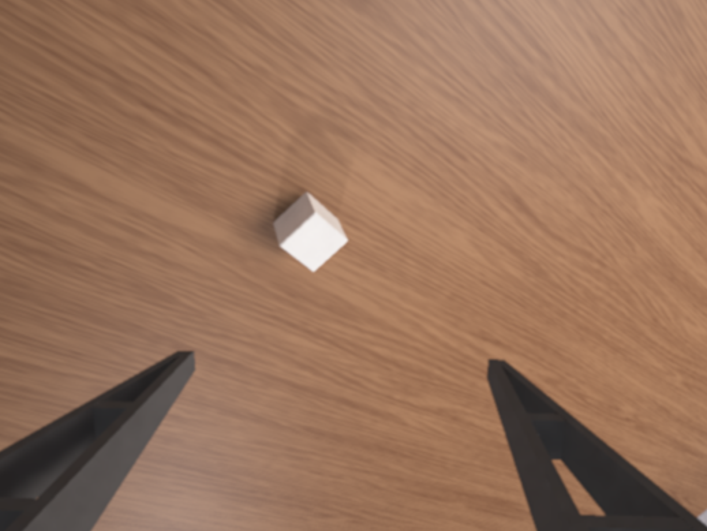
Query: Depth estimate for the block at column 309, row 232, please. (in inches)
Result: I'd say 11.8 inches.
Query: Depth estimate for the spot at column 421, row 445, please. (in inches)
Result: I'd say 19.2 inches.
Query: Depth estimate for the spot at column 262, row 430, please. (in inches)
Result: I'd say 16.5 inches.
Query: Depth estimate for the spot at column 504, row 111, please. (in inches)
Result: I'd say 12.6 inches.
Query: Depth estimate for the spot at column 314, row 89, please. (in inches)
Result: I'd say 11.2 inches.
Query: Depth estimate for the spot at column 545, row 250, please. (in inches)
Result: I'd say 15.5 inches.
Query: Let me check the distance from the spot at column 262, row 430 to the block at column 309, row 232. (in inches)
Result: It's about 7.7 inches.
